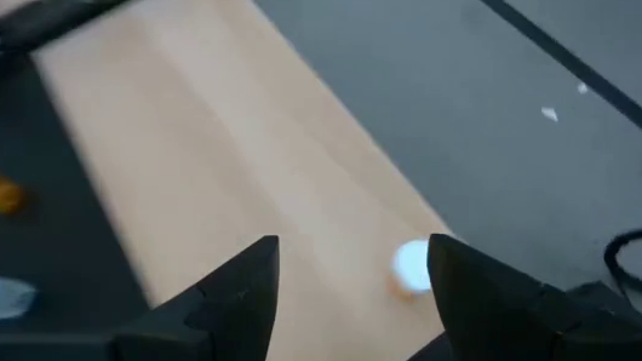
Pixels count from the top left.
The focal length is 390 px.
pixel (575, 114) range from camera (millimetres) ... 1381
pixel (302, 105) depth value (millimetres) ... 317
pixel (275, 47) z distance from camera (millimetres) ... 341
